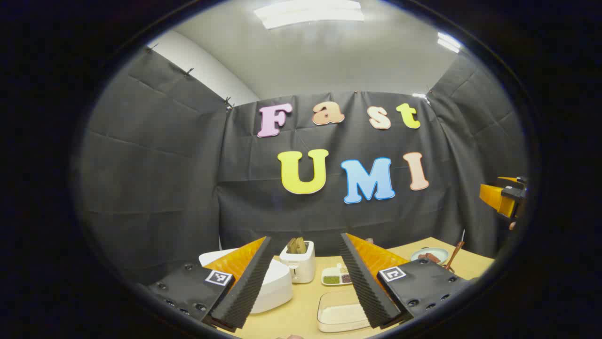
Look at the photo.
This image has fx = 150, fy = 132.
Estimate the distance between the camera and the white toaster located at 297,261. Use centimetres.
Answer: About 51.3 cm
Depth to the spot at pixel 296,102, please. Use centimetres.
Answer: About 120.0 cm
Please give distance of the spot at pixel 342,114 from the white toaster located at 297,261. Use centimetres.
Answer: About 113.1 cm
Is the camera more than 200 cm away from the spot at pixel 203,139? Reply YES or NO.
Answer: NO
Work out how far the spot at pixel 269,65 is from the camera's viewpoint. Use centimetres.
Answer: About 195.5 cm
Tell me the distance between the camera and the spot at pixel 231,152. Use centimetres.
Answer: About 116.3 cm
